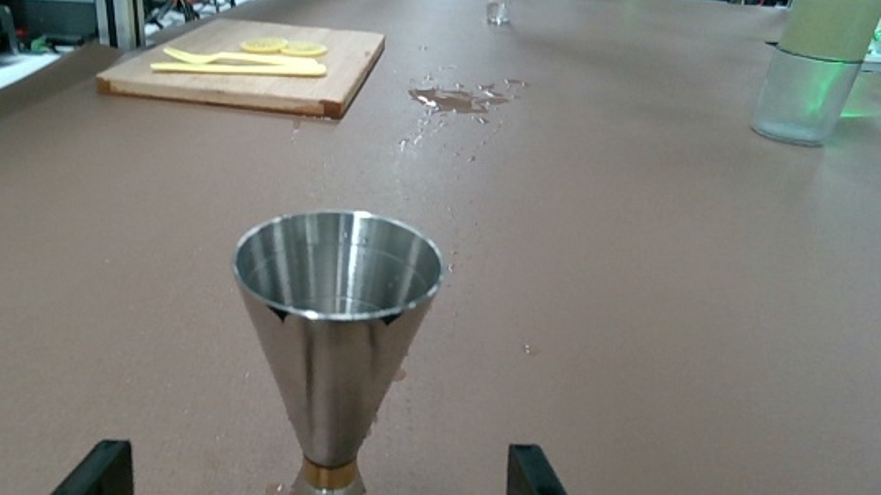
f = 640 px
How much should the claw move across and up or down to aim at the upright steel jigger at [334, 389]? The move is 0.4 cm right and 2.7 cm up.
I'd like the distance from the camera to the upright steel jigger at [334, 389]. Roughly 13.6 cm.
